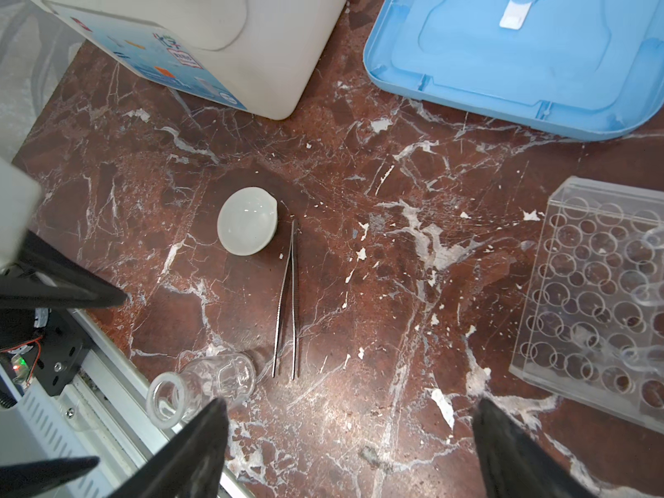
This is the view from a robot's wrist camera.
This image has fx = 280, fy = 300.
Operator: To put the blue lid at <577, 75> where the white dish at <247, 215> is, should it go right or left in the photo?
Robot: Left
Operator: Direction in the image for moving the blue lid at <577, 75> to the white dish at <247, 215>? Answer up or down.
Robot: Down
